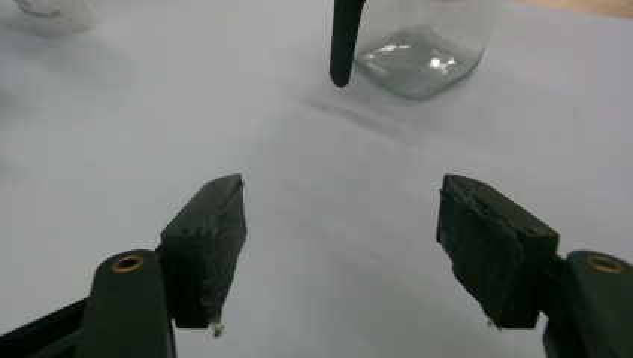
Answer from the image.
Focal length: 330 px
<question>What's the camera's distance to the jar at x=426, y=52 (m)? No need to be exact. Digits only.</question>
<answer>0.24</answer>
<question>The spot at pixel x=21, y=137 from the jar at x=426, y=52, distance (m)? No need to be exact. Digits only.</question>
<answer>0.28</answer>
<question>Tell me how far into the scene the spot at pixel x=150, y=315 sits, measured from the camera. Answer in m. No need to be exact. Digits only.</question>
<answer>0.05</answer>
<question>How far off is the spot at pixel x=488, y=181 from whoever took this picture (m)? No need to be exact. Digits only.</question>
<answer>0.17</answer>
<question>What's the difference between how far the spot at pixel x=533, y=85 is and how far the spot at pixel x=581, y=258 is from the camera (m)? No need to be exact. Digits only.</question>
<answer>0.15</answer>
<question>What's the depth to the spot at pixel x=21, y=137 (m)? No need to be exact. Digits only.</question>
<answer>0.21</answer>
